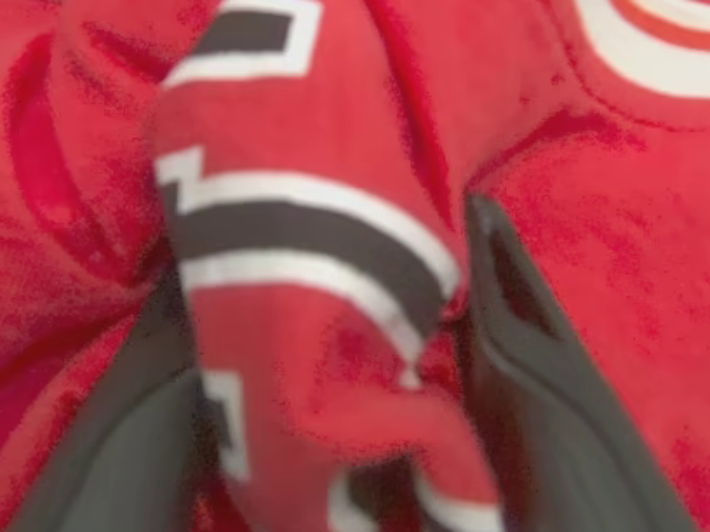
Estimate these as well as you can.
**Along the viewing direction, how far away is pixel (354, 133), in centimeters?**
Its depth is about 6.9 cm.

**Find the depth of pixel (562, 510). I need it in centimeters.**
6.9 cm or so.

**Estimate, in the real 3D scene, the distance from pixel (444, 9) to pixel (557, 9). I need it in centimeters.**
I get 2.0 cm.

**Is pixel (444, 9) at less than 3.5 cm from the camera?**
no

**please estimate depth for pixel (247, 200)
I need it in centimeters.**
6.6 cm from the camera.

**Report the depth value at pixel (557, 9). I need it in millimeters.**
The camera is 93 mm from pixel (557, 9).

